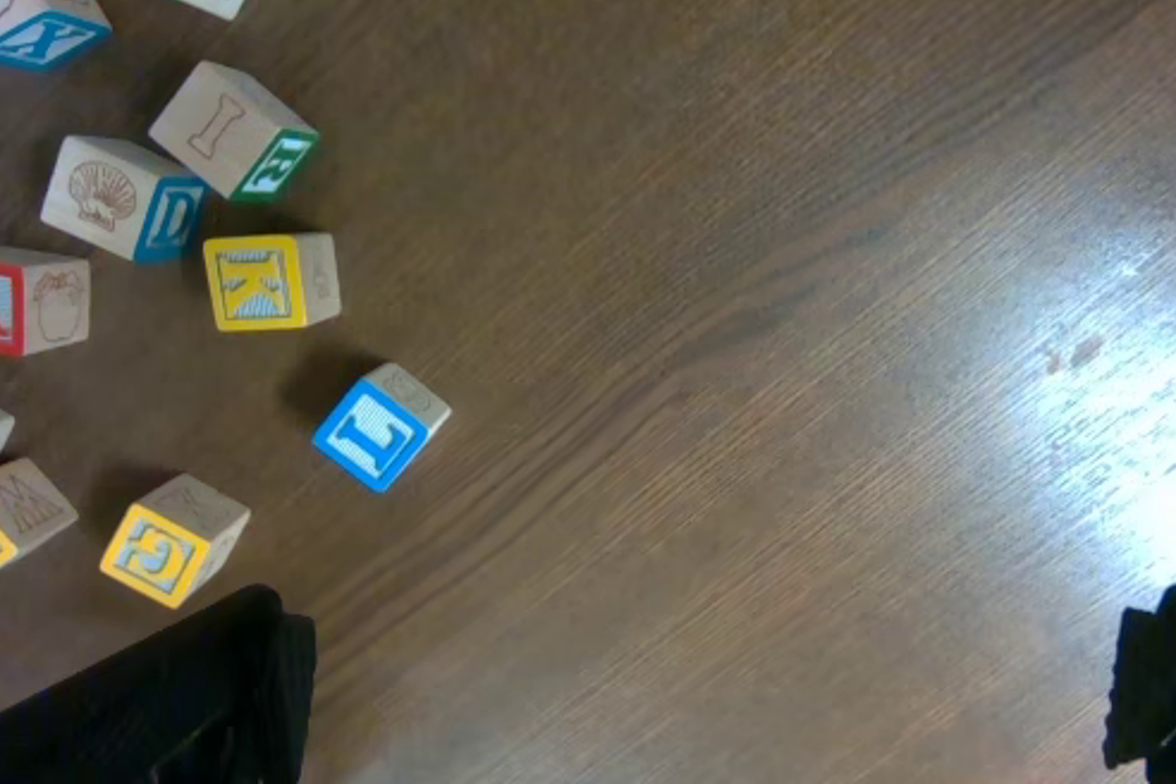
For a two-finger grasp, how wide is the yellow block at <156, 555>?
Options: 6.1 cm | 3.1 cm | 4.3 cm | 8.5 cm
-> 3.1 cm
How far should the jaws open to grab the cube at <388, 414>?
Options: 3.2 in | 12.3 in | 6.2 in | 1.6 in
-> 1.6 in
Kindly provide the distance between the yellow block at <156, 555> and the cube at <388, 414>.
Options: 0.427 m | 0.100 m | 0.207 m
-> 0.100 m
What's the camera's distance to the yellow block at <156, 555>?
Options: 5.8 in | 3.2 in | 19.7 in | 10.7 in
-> 10.7 in
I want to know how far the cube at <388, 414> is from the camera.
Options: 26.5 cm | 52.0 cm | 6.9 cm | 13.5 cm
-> 26.5 cm
